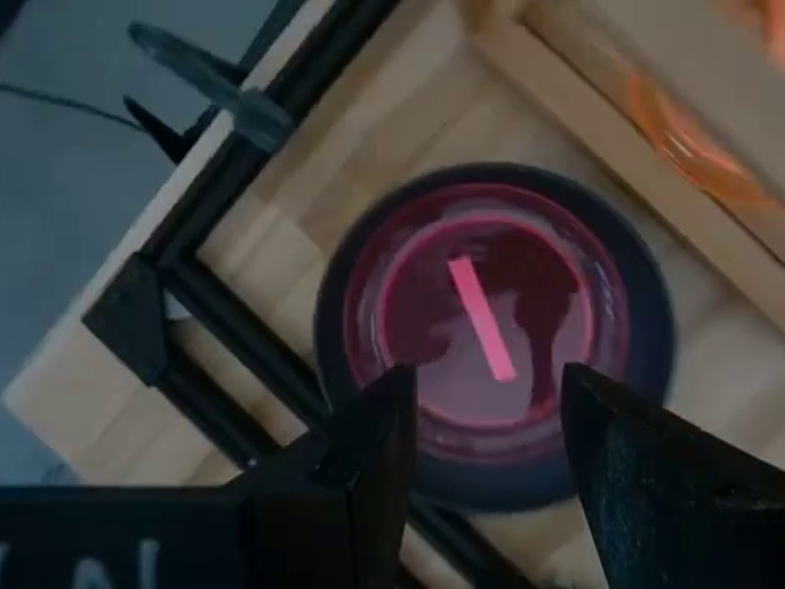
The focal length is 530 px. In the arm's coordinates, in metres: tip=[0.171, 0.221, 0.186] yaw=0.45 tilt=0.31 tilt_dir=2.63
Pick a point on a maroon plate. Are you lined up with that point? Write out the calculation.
Maroon plate: pixel (488, 311)
Spot straight below the gripper: (531, 301)
Gap right in the picture ≈ -0.025 m
Gap up in the picture ≈ -0.007 m
Picture right, in the arm's axes = (cos(yaw), sin(yaw)) = (cos(0.45), sin(0.45)) = (0.900, 0.435)
Picture up, in the arm's axes = (-sin(yaw), cos(yaw)) = (-0.435, 0.900)
Move = gap right × picture right + gap up × picture up = -0.025 × (0.900, 0.435) + (-0.007) × (-0.435, 0.900) = (-0.019, -0.017) m
Goal = tip + move = (0.171, 0.221) + (-0.019, -0.017) = (0.152, 0.204) m
Length of the move = √((-0.019)² + (-0.017)²) = 0.025 m
Lined up (within 0.02 m)? 0.025 ≥ 0.02, so no
